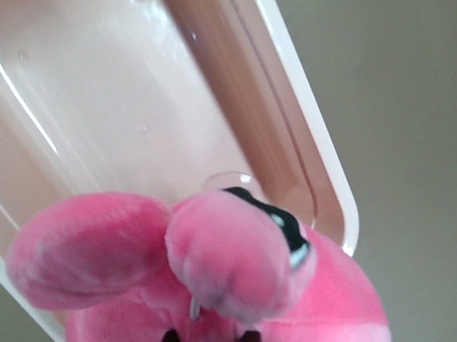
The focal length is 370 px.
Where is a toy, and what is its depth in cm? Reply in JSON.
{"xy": [217, 265], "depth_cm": 12.9}
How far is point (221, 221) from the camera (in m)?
0.14
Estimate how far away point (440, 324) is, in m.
0.52
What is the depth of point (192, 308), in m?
0.15
